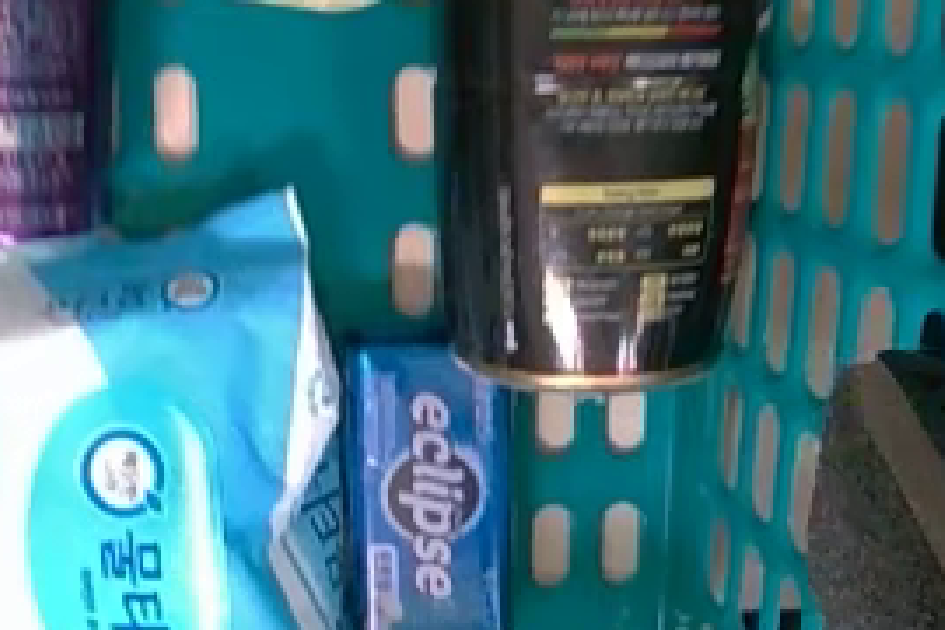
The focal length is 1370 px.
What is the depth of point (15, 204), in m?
0.271
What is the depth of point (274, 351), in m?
0.297
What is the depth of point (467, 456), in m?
0.318
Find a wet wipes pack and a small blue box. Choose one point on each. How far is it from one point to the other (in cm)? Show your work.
Wet wipes pack: pixel (124, 397), depth ~ 29.2 cm
Small blue box: pixel (428, 425), depth ~ 31.6 cm
Gap in the image plane ~ 6.6 cm
Depth gap = 31.6 - 29.2 = 2.4 cm
Total distance = sqrt(gap in the image plane**2 + depth gap**2) = sqrt(6.6**2 + 2.4**2) = 7.0 cm
